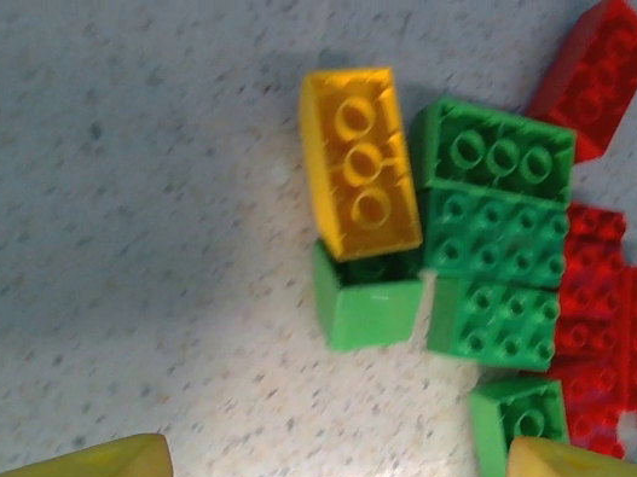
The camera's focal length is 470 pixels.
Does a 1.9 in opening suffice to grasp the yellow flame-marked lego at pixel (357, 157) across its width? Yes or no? yes
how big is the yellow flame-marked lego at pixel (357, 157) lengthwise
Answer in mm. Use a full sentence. Physically, the yellow flame-marked lego at pixel (357, 157) is about 64 mm in length.
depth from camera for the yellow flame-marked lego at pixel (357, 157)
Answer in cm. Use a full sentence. From the lens, the yellow flame-marked lego at pixel (357, 157) is about 16.4 cm away.
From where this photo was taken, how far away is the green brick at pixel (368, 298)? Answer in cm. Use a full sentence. The camera is separated from the green brick at pixel (368, 298) by 15.7 cm.
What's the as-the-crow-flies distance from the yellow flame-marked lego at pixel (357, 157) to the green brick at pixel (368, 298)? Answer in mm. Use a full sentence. The distance from the yellow flame-marked lego at pixel (357, 157) to the green brick at pixel (368, 298) is 50 mm.
